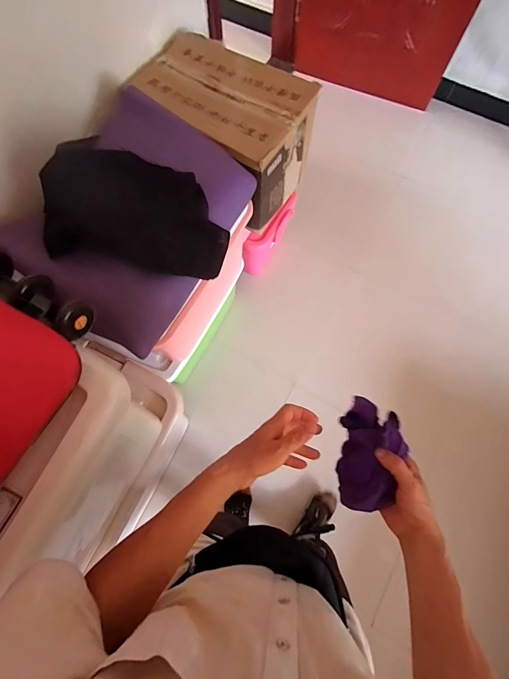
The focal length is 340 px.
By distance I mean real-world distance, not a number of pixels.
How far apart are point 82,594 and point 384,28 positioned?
2.22 metres

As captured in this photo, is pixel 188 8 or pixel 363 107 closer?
pixel 188 8

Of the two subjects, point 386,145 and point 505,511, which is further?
point 386,145

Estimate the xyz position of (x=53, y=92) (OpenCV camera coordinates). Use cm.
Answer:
(-49.5, -60.8, 83.4)

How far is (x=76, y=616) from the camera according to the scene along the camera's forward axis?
0.30 metres

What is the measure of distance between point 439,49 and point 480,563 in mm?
2490

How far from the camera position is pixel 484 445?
179.6 cm

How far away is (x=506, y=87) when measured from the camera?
159.4 cm

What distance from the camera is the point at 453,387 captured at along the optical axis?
2.01 meters

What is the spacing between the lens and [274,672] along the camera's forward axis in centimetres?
27.0

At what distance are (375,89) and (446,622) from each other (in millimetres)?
2189

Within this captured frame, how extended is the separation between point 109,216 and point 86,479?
47.7 cm

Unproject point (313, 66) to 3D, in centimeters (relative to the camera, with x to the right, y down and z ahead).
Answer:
(31.1, -143.9, 179.0)

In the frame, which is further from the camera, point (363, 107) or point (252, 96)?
point (363, 107)

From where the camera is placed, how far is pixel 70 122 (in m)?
0.92

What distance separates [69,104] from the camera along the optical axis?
885mm

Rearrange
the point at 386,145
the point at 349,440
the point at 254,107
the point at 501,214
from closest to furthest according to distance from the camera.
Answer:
the point at 349,440, the point at 254,107, the point at 501,214, the point at 386,145

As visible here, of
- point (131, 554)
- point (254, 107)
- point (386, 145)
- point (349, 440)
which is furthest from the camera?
point (386, 145)

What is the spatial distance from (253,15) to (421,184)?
1309 millimetres

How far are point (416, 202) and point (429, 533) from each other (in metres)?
2.15

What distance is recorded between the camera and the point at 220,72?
93.9 cm

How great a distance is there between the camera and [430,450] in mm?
2101

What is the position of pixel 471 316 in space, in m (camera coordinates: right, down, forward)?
(1.241, -0.132, 1.940)
